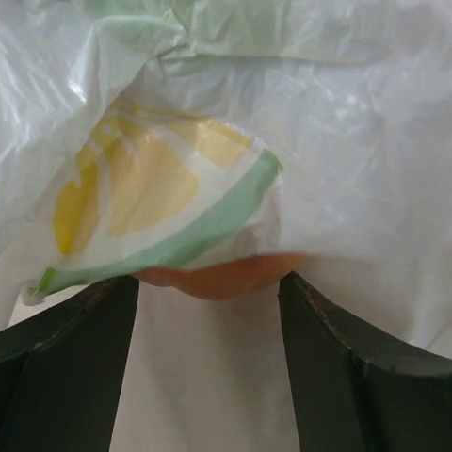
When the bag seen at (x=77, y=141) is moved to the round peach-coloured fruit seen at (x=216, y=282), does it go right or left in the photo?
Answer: Right.
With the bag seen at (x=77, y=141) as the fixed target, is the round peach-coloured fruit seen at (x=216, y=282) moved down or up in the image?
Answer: Up.
